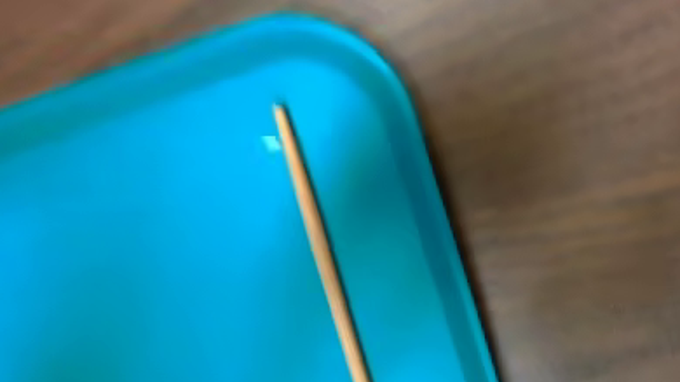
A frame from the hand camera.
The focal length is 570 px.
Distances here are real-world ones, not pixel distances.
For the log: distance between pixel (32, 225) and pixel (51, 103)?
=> ~6.1 cm
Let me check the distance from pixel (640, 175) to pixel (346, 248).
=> ~11.7 cm
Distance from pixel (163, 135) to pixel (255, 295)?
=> ~7.6 cm
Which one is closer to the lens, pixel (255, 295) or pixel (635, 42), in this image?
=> pixel (635, 42)
